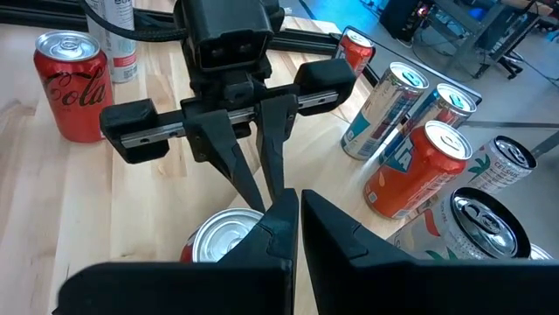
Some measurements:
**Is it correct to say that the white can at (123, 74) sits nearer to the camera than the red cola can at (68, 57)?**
no

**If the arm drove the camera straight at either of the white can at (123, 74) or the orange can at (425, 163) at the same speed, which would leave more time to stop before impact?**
the white can

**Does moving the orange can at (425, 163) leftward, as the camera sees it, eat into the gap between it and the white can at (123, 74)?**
yes

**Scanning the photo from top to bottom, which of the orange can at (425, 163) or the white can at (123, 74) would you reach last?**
the orange can

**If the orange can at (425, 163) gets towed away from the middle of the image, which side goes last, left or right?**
left

